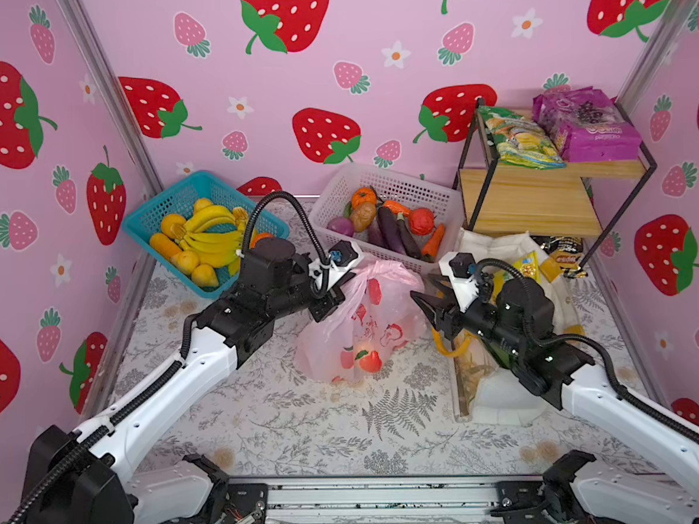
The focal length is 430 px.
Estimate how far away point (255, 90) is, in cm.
102.1
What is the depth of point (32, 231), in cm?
76.3
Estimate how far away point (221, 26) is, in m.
0.912
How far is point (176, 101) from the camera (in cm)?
103.9
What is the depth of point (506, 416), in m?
0.845
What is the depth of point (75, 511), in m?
0.397
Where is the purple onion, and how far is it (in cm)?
(343, 225), 111.6 cm
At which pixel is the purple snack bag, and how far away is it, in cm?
(585, 124), 80.1 cm
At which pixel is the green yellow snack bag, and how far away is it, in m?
(523, 142), 0.802 m
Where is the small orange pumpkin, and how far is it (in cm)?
(363, 195), 117.7 cm
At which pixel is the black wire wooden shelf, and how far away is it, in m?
(584, 198), 1.014 m
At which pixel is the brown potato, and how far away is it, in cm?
(363, 214), 111.5 cm
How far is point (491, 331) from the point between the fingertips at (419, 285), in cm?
15.2
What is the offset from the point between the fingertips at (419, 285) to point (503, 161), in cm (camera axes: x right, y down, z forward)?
15.5, -22.4, 0.9
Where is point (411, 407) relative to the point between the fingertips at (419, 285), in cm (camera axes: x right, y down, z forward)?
0.0, 25.7, 9.7
